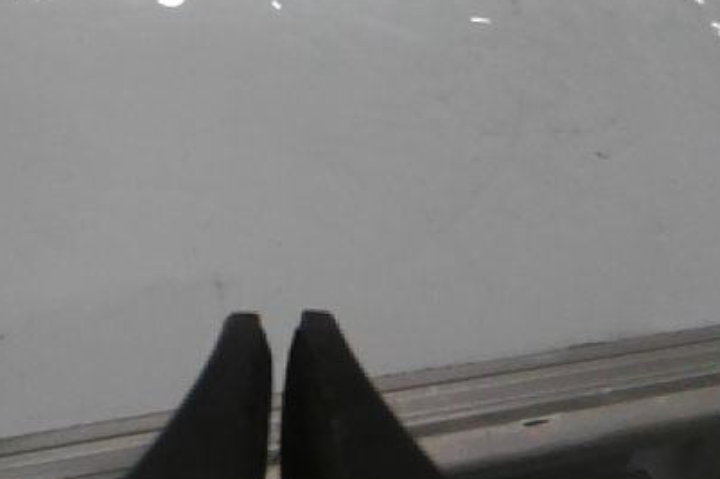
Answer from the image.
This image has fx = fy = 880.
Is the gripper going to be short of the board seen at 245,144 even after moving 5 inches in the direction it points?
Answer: nope
